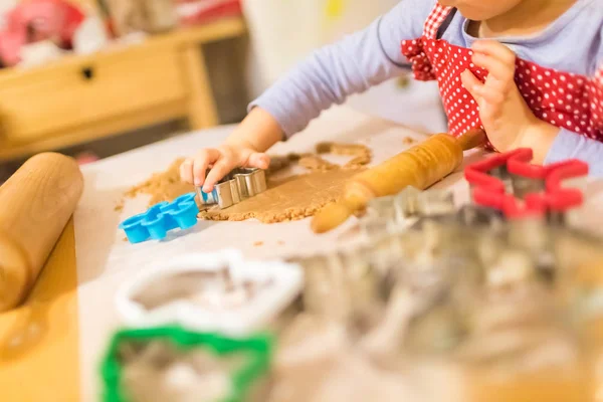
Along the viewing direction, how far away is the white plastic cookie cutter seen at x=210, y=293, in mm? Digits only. 519
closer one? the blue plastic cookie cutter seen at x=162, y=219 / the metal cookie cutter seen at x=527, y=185 metal cookie cutter
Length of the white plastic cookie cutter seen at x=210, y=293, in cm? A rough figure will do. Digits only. 11
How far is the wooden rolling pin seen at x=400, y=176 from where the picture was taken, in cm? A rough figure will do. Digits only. 62
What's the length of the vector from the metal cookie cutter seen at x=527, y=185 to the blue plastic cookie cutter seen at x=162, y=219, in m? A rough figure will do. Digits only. 0.27
